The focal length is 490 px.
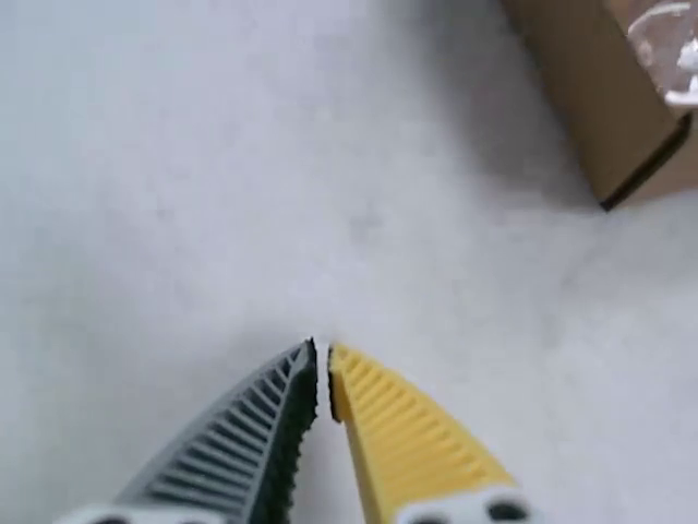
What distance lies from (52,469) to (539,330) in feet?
0.538

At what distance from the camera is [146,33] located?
0.207 meters

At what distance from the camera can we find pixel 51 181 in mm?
194

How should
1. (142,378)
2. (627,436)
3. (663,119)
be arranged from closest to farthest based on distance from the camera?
(663,119) → (627,436) → (142,378)

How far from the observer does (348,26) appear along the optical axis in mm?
191

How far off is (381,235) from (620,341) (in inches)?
3.14

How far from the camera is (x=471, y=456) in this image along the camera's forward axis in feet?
0.296

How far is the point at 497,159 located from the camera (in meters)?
0.169

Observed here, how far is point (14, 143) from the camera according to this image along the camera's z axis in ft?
0.662

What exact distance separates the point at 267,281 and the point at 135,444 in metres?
0.068

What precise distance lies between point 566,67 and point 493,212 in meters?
0.049

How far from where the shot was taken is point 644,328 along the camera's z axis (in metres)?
0.148

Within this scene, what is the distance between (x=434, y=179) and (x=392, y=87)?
0.130 ft

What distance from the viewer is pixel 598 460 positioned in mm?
140

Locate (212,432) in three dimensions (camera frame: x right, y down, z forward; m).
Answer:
(-0.027, 0.033, 0.096)

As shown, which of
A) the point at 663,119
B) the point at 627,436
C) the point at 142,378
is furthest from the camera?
the point at 142,378

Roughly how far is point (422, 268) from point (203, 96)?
4.35 inches

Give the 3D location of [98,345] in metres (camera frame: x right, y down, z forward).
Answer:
(-0.087, 0.029, 0.172)

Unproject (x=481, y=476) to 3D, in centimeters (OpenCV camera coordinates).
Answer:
(2.3, 3.7, 8.6)

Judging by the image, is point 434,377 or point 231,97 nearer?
point 434,377

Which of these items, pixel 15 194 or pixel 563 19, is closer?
pixel 563 19

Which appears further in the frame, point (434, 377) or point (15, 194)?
point (15, 194)

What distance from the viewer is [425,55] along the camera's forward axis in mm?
183
